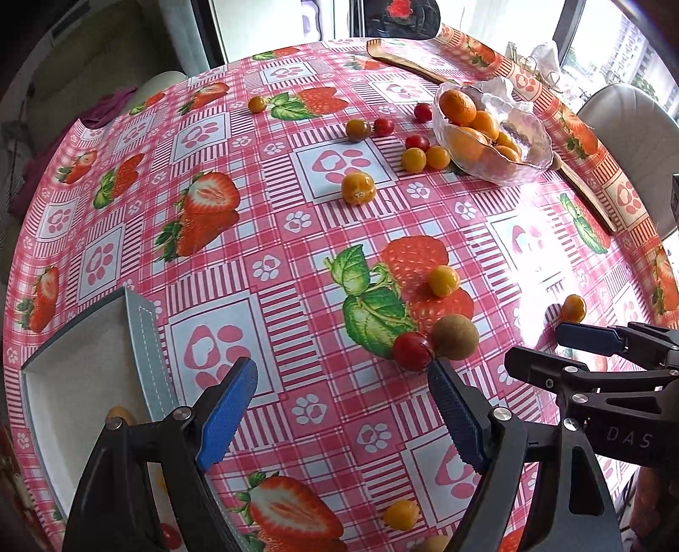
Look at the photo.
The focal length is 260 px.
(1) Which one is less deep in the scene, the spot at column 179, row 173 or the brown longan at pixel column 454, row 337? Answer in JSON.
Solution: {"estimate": "brown longan at pixel column 454, row 337"}
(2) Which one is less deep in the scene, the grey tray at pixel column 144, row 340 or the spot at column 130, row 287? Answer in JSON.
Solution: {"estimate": "grey tray at pixel column 144, row 340"}
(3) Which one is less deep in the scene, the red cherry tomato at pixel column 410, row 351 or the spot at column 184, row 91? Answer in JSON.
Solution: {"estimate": "red cherry tomato at pixel column 410, row 351"}
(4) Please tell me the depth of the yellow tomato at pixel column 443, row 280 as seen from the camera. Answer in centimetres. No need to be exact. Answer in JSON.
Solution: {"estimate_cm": 15}
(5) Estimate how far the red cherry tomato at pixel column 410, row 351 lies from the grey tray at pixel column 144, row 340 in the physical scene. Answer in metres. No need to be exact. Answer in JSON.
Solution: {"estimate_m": 0.16}
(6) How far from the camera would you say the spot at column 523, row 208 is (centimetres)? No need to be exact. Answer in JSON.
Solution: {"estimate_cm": 19}
